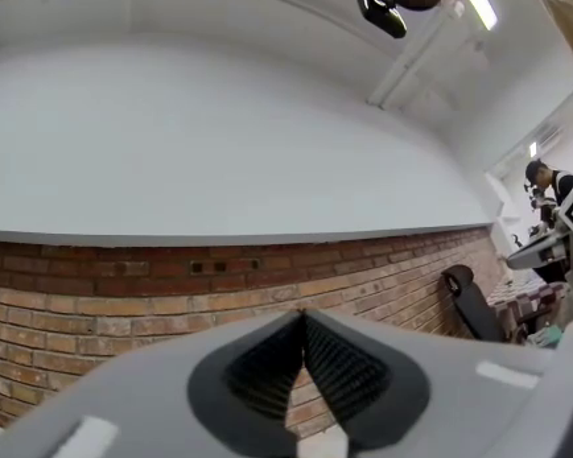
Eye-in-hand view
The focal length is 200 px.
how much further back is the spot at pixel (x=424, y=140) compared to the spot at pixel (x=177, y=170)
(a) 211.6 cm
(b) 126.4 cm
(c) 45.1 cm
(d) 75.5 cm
b
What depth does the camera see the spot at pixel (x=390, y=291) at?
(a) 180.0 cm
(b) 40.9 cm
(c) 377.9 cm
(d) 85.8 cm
d
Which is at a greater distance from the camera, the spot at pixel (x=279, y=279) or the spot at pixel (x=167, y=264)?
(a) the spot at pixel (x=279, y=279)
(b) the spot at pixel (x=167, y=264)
a
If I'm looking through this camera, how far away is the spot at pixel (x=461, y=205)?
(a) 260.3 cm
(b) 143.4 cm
b
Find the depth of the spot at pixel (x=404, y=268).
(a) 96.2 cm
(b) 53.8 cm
a
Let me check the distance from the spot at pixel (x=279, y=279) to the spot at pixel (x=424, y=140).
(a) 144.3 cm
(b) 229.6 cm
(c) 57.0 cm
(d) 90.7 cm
b
